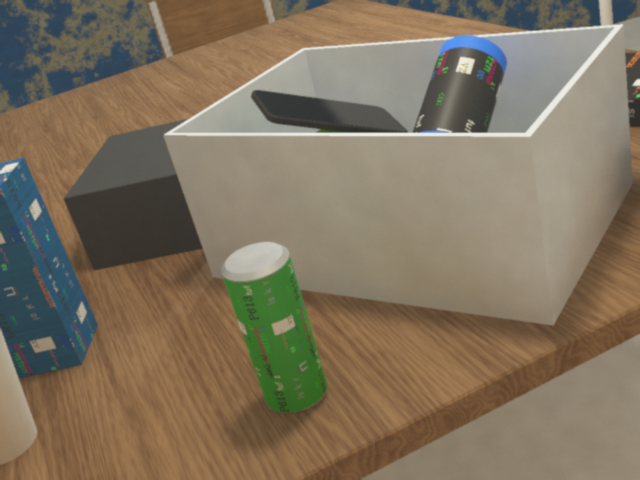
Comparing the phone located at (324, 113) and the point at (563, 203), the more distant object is the phone located at (324, 113).
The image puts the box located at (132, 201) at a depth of 912mm.
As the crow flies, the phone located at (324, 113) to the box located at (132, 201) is 258mm.
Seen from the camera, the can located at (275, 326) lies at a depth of 590mm.
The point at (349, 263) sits 745mm from the camera.
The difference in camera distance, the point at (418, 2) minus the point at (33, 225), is 3006mm.
